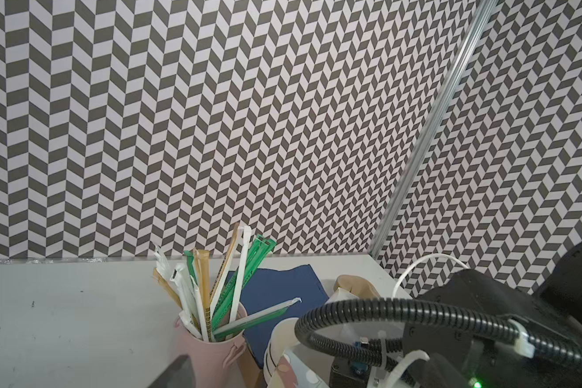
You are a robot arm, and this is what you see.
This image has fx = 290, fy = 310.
The pink cup at (211, 355), left of the hand or right of it? -> Left
How deep is the pink cup at (211, 355) relative to the fingertips, in the gripper's pointing direction? -> Around 0.202 m
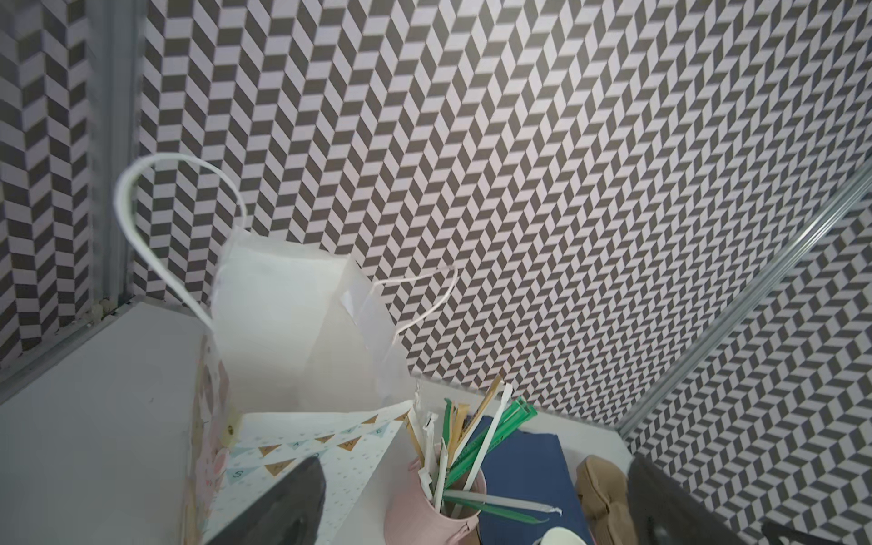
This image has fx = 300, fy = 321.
The bag at (301, 324), left of the hand or right of it? -> Left
How deep is the bag at (301, 324) relative to the fingertips, in the gripper's pointing direction? -> Around 0.262 m
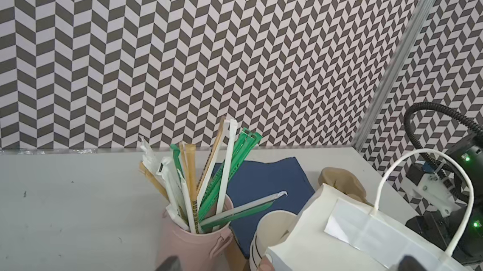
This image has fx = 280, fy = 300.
The pink cup at (198, 249), left of the hand or right of it? -> Left
How deep is the pink cup at (198, 249) relative to the fingertips, in the gripper's pointing direction? -> Around 0.202 m
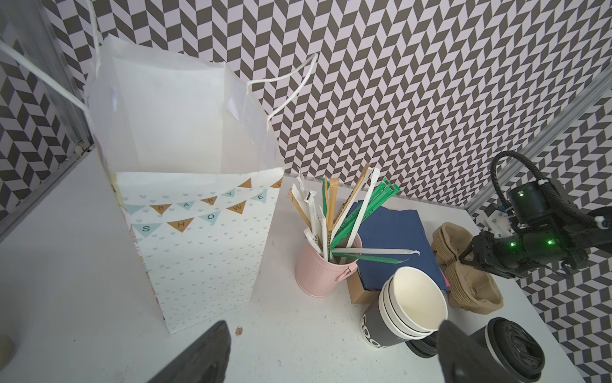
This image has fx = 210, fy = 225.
The bag at (179, 121), left of the hand or right of it? -> Left
How deep is the bag at (179, 121) relative to the fingertips, in the gripper's pointing direction? -> Around 0.258 m
